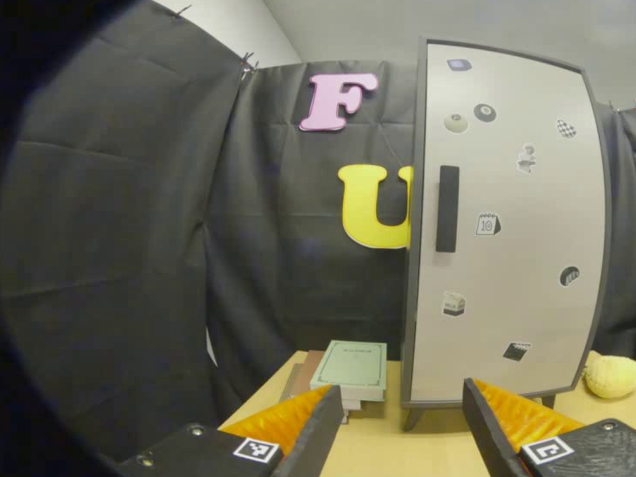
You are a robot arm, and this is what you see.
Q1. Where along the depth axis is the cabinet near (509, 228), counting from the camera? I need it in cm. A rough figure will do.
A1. roughly 37cm

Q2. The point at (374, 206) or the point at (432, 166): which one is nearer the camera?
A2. the point at (432, 166)

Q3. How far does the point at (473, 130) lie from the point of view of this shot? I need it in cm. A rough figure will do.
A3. roughly 39cm

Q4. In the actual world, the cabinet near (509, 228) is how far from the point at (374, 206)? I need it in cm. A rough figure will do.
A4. roughly 55cm

